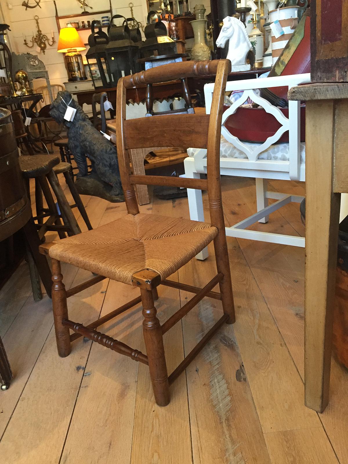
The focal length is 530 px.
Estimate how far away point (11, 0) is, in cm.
562.6
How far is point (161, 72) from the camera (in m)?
1.677
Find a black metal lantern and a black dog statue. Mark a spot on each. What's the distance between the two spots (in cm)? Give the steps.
Black metal lantern: at (112, 54), depth ≈ 385.0 cm
Black dog statue: at (88, 146), depth ≈ 320.1 cm
Offset across the image ≈ 77.0 cm
Depth offset = 385.0 - 320.1 = 64.9 cm
Distance = √(offset across the image² + depth offset²) = √(77.0² + 64.9²) = 100.7 cm
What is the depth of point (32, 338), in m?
1.890
